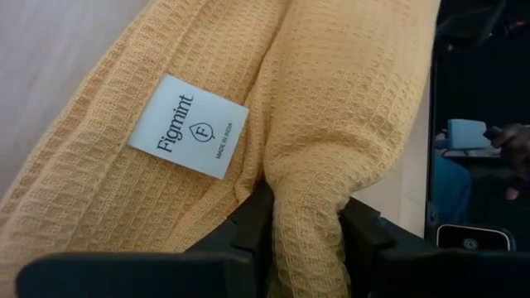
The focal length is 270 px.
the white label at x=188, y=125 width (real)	3.5 cm
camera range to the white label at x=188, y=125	9.9 cm
